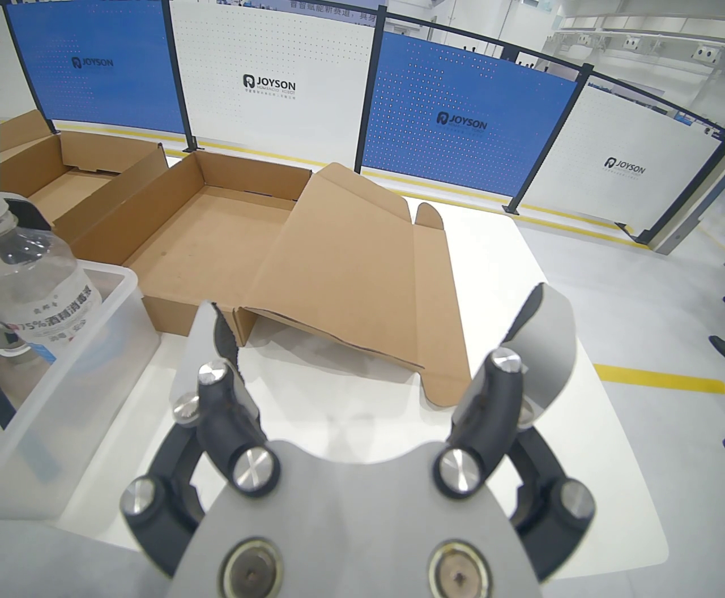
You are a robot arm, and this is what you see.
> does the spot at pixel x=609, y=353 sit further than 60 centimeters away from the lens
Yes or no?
yes
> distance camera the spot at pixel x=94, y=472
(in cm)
around 20.1 centimeters
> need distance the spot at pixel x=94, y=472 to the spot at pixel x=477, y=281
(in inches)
around 19.8 inches
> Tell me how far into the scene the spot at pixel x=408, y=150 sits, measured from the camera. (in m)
around 2.251 meters
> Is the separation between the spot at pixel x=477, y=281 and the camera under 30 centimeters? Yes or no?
no
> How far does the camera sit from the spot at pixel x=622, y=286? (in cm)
around 191.0 centimeters
